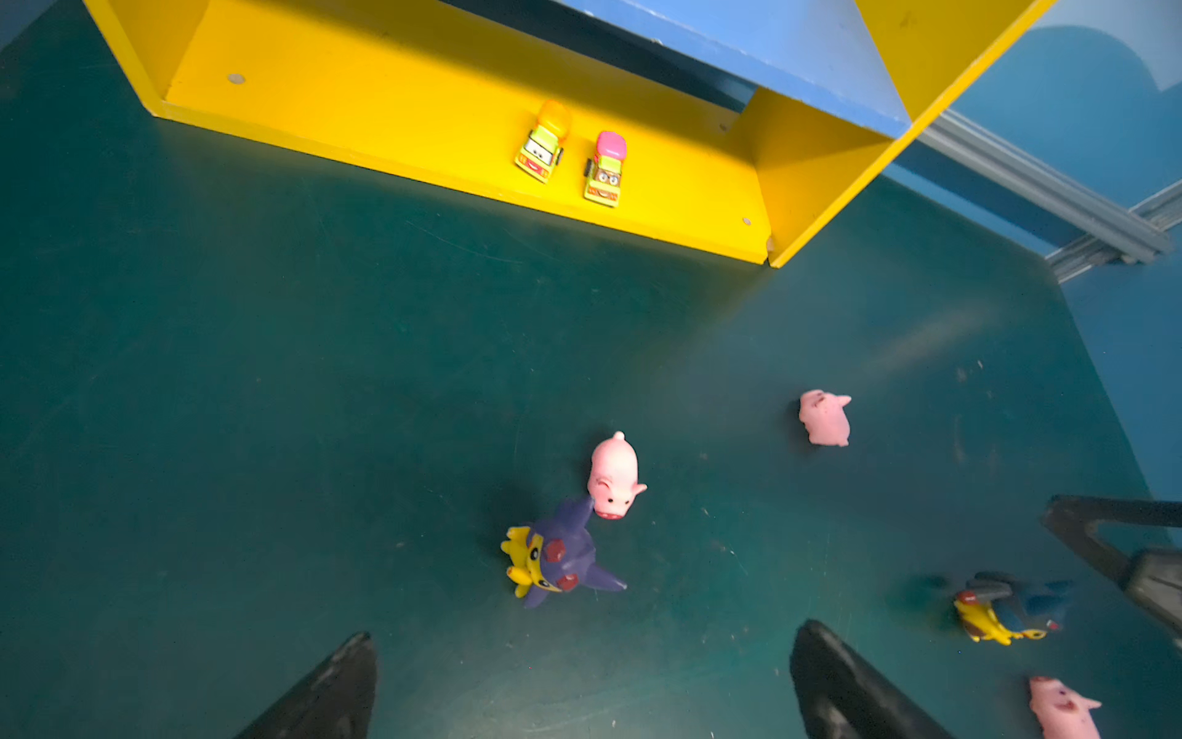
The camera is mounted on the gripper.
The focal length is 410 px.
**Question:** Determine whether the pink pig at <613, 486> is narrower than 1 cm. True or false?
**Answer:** false

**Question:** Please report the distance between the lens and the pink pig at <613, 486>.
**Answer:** Roughly 24.8 cm from the viewpoint.

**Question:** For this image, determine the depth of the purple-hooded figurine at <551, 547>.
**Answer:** Around 19.5 cm.

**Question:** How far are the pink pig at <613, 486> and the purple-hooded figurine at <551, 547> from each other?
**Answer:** I'd say 6.5 cm.

